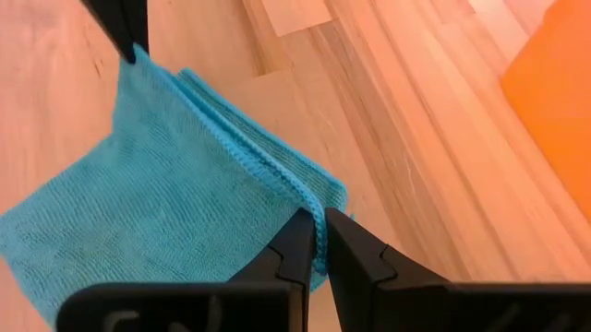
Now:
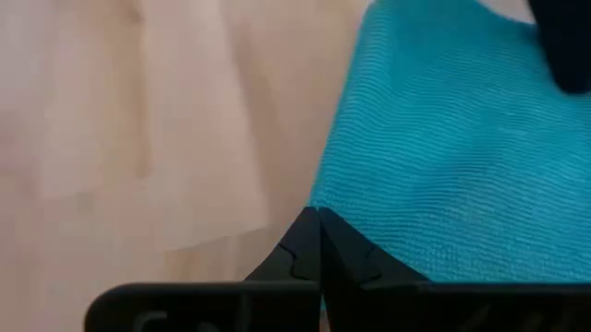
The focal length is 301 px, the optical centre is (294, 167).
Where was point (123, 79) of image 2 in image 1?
out of view
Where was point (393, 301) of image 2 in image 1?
on the gripper
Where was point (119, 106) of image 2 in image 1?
out of view
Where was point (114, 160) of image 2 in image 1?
out of view
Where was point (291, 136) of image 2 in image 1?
out of view
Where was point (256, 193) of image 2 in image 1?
out of view
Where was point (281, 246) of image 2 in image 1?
on the gripper
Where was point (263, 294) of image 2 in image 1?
on the gripper
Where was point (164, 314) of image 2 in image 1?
on the gripper
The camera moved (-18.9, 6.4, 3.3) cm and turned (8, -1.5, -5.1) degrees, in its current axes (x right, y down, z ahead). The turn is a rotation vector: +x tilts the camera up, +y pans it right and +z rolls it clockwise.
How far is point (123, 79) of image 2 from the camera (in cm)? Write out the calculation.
Same point in image 1: out of view, so can't triangulate
Depth by eye ≈ 15.2 cm
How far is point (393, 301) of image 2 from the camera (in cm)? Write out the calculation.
Same point in image 1: it moves with the camera, so can't triangulate
Depth by eye ≈ 4.5 cm
